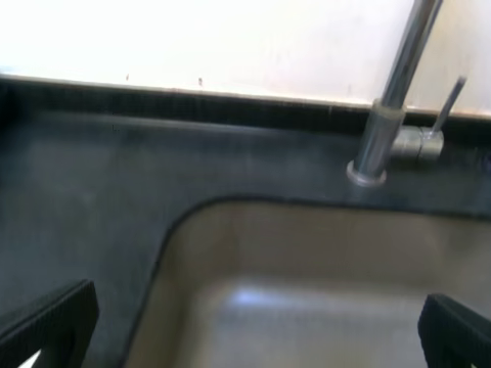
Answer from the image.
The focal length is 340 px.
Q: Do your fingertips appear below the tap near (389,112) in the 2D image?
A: yes
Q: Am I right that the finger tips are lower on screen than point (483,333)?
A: no
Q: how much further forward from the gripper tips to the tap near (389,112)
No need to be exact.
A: 28cm
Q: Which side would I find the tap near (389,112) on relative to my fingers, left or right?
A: right
